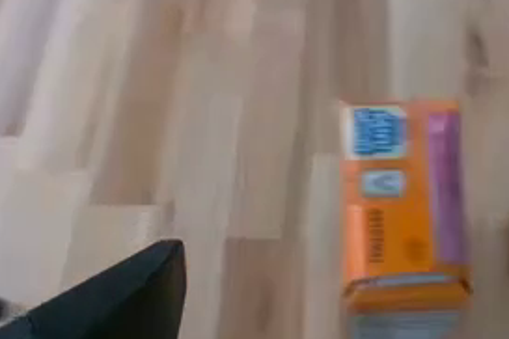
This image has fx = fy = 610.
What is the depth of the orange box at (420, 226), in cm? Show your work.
Actual size ≈ 3.7 cm
Edge pixels: (343, 232), (462, 224)
Apparent size = √((462 - 343)² + (232 - 224)²) = 119 px
Distance = focal length · actual size / apparent size = 610 · 3.7 / 119 = 19.0 cm
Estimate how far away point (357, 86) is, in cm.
35.9
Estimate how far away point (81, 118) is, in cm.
37.0
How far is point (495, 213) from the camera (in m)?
0.316
